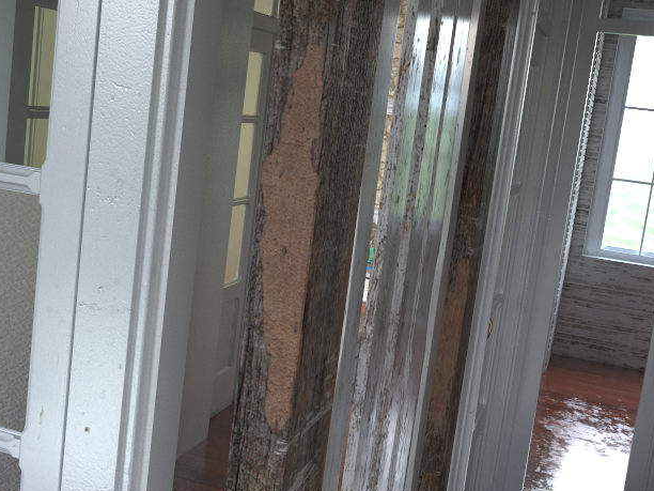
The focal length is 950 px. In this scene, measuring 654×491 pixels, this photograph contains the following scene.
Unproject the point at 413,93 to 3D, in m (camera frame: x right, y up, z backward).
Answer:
(0.14, 0.25, -1.57)

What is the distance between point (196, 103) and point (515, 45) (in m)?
1.21

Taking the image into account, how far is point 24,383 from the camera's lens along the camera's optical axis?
150cm

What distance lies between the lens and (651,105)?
24.0 ft

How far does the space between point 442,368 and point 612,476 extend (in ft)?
10.3

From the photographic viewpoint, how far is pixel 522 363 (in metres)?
3.85

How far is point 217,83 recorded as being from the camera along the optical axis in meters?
4.23

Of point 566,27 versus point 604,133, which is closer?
point 566,27

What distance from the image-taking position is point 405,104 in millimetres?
1531

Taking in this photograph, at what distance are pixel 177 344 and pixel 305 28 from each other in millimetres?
657

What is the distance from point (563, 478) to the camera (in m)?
4.93

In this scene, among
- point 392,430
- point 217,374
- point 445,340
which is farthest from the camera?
point 217,374

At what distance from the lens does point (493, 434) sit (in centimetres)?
379

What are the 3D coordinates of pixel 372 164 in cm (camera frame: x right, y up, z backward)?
(7, 12, -139)

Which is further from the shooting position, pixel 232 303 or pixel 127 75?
pixel 232 303

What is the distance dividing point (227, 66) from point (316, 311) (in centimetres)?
337

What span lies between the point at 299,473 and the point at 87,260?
1.64ft

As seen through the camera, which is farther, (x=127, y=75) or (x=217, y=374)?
(x=217, y=374)

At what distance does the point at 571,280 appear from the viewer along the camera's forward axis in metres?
7.48

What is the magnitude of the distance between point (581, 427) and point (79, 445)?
4831mm

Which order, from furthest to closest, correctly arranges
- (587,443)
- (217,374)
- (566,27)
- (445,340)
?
(587,443), (217,374), (566,27), (445,340)

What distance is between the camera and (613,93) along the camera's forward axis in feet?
24.1

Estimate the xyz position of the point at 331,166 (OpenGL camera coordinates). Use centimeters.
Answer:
(0, 9, -104)
